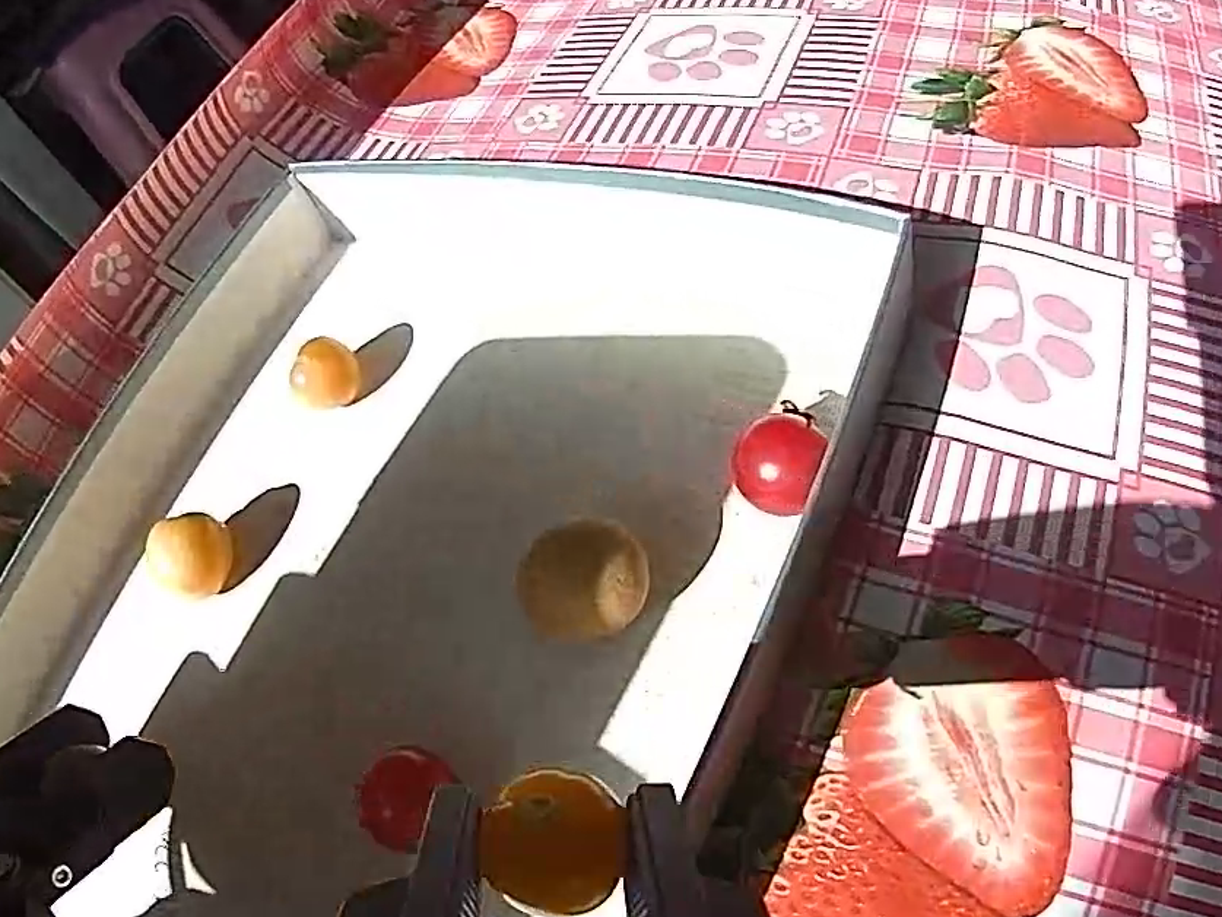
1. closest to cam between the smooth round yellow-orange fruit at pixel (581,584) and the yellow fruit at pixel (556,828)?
The yellow fruit.
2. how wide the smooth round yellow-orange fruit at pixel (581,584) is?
2.8 centimeters.
